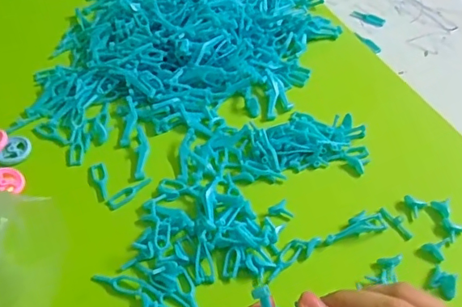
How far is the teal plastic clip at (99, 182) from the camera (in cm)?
42.5
